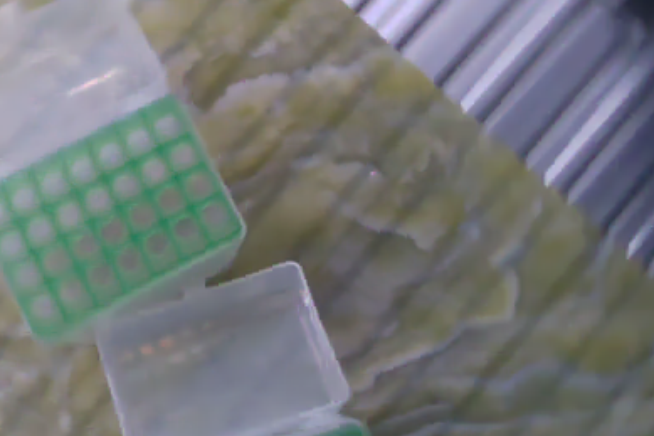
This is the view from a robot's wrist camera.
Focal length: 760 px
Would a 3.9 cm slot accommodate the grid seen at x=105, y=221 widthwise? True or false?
False.
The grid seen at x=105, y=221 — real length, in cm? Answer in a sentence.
Measured end to end, the grid seen at x=105, y=221 is approximately 12.2 cm.
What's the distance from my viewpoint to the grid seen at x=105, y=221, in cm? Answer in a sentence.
Measured from the camera, the grid seen at x=105, y=221 is 39.7 cm away.
